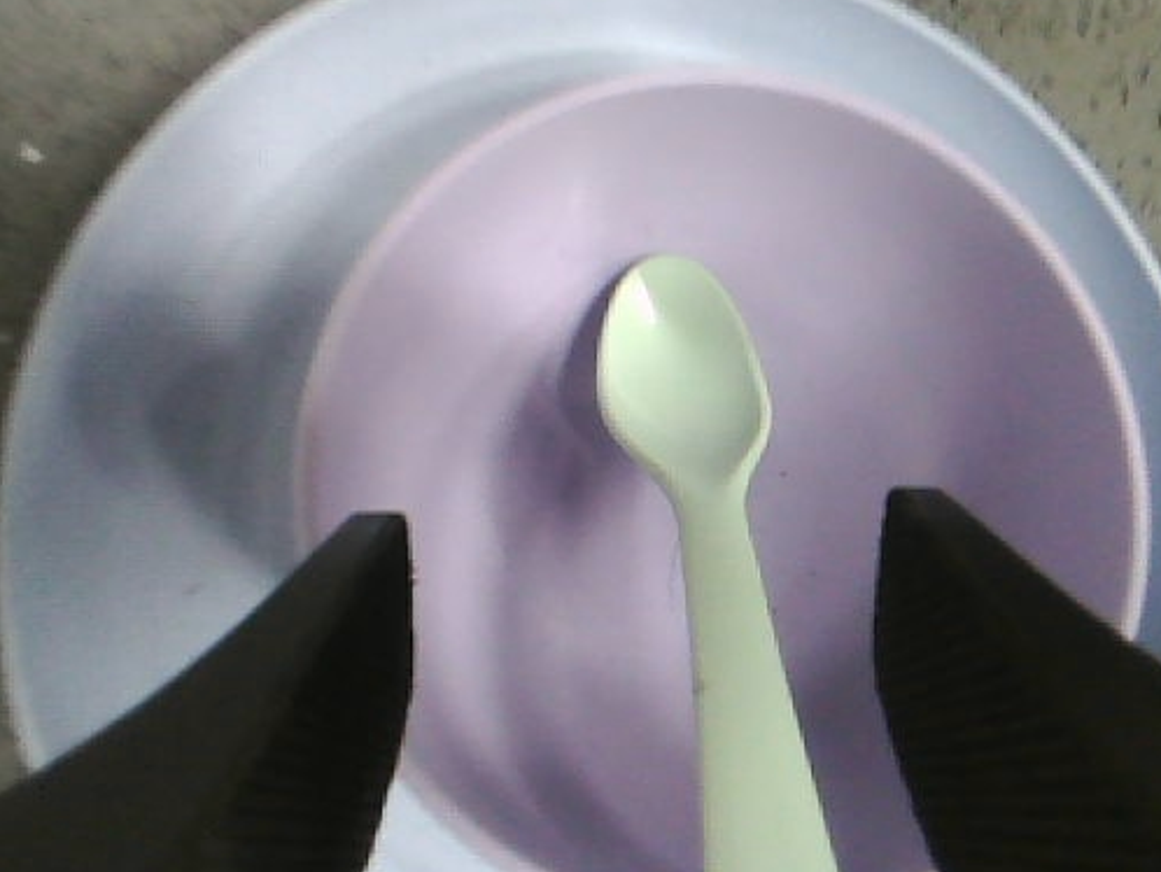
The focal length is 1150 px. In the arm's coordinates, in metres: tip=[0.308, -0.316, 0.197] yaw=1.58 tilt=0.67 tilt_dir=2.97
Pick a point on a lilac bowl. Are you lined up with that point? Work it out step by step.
Lilac bowl: at (933, 341)
Going straight down, the gripper lands at: (551, 599)
Offset right in the image ≈ 0.068 m
Offset up in the image ≈ 0.047 m
Image right, in the arm's axes = (cos(yaw), sin(yaw)) = (cos(1.58), sin(1.58)) = (-0.009, 1.000)
Image up, in the arm's axes = (-sin(yaw), cos(yaw)) = (-1.000, -0.009)
Move = offset right × image right + offset up × image up = 0.068 × (-0.009, 1.000) + 0.047 × (-1.000, -0.009) = (-0.048, 0.068) m
Target = tip + move = (0.308, -0.316) + (-0.048, 0.068) = (0.260, -0.248) m
Length of the move = √((-0.048)² + 0.068²) = 0.083 m
Lined up (within 0.02 m)? 0.083 ≥ 0.02, so no
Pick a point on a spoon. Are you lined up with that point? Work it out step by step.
Spoon: at (684, 399)
Going straight down, the gripper lands at: (551, 599)
Offset right in the image ≈ 0.022 m
Offset up in the image ≈ 0.037 m
Image right, in the arm's axes = (cos(yaw), sin(yaw)) = (cos(1.58), sin(1.58)) = (-0.009, 1.000)
Image up, in the arm's axes = (-sin(yaw), cos(yaw)) = (-1.000, -0.009)
Move = offset right × image right + offset up × image up = 0.022 × (-0.009, 1.000) + 0.037 × (-1.000, -0.009) = (-0.037, 0.022) m
Target = tip + move = (0.308, -0.316) + (-0.037, 0.022) = (0.271, -0.294) m
Length of the move = √((-0.037)² + 0.022²) = 0.043 m
Lined up (within 0.02 m)? 0.043 ≥ 0.02, so no
